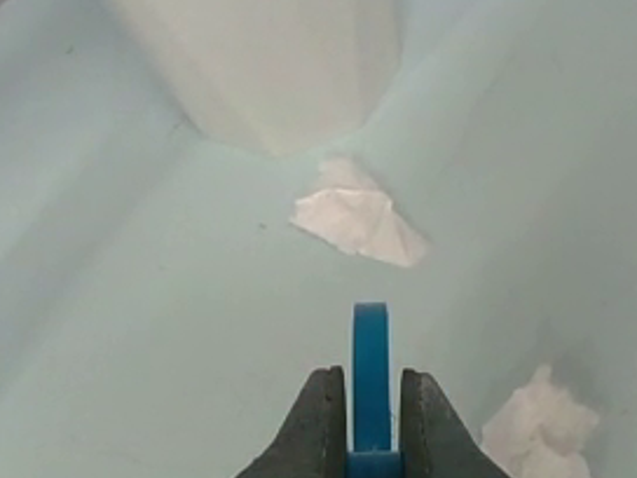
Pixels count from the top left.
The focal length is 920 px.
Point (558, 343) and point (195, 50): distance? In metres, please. About 0.269 meters.
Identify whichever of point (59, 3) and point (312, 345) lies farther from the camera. Point (59, 3).
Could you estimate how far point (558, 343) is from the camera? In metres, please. About 0.509 meters.
